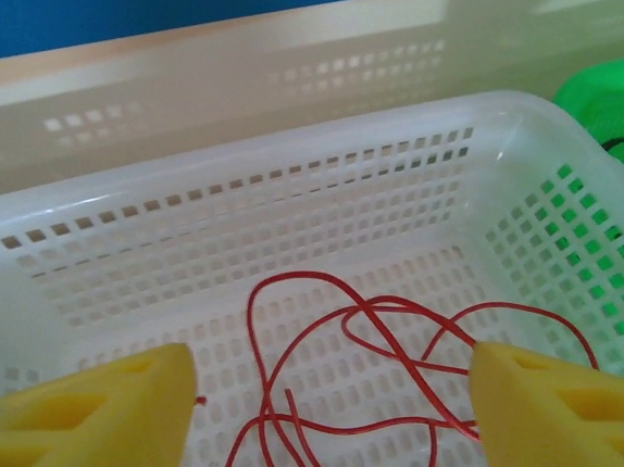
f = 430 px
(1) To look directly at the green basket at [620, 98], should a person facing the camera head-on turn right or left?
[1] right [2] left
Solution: [2]
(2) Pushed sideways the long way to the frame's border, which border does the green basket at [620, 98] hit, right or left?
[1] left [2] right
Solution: [1]
